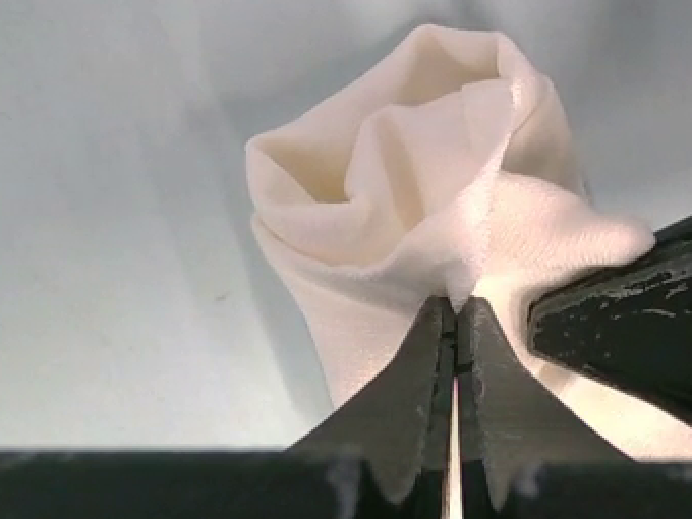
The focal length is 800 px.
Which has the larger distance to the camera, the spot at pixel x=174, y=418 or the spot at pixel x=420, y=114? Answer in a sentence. Comparing how far the spot at pixel x=174, y=418 and the spot at pixel x=420, y=114 are from the camera, the farther is the spot at pixel x=174, y=418.
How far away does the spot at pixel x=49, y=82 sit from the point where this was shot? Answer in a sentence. The spot at pixel x=49, y=82 appears at a camera distance of 161 millimetres.
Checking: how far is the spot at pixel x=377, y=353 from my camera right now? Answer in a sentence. The camera is separated from the spot at pixel x=377, y=353 by 160 millimetres.
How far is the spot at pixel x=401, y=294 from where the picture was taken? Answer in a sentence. Looking through the camera, the spot at pixel x=401, y=294 is about 145 millimetres away.
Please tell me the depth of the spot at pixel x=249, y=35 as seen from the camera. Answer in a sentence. Measured from the camera, the spot at pixel x=249, y=35 is 165 millimetres away.
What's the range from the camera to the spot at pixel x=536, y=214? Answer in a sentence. The camera sees the spot at pixel x=536, y=214 at a depth of 141 millimetres.
